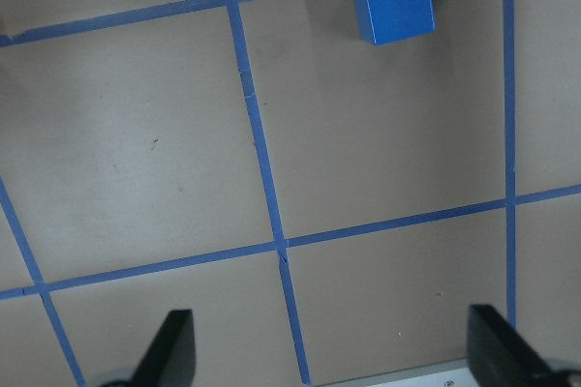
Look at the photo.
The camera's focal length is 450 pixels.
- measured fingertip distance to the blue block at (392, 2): 0.26 metres
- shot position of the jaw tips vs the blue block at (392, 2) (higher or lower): lower
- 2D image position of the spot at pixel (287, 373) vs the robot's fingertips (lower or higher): lower
